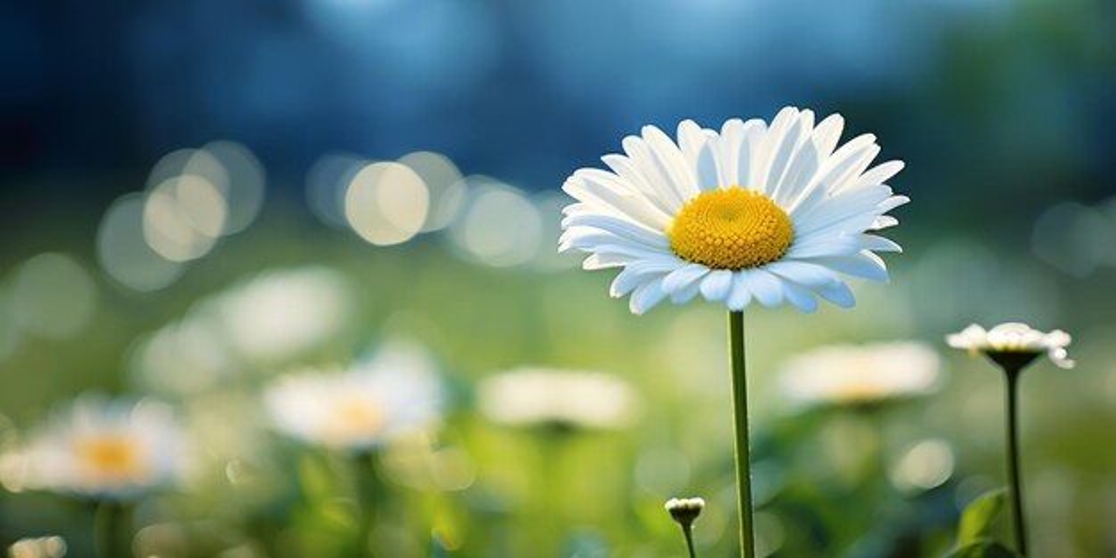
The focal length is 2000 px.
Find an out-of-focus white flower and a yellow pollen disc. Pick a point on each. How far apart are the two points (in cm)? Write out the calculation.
Out-of-focus white flower: at (357, 402), depth ≈ 41.4 cm
Yellow pollen disc: at (731, 230), depth ≈ 27.0 cm
Offset in the image plane ≈ 7.2 cm
Depth offset = 41.4 − 27.0 = 14.4 cm
Distance = √(offset in the image plane² + depth offset²) = √(7.2² + 14.4²) = 16.1 cm
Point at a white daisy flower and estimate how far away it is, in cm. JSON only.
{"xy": [735, 214], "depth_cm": 27.4}
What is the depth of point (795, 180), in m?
0.28
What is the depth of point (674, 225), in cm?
27.8
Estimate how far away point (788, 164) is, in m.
0.28
